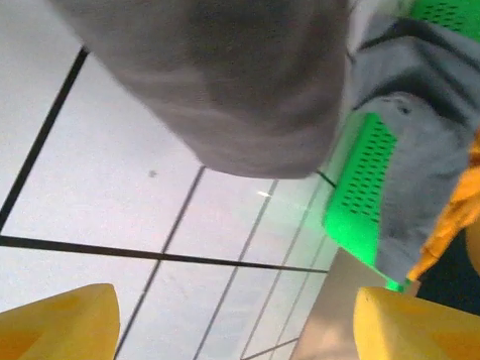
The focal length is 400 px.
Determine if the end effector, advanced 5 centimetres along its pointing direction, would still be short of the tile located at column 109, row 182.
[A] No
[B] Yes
[B] Yes
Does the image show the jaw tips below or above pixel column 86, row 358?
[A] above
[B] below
[A] above
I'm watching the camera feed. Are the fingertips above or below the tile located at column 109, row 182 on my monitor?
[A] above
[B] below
[B] below
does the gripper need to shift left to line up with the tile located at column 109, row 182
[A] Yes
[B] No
[A] Yes
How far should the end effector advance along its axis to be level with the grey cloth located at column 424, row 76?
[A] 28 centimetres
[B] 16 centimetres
[A] 28 centimetres
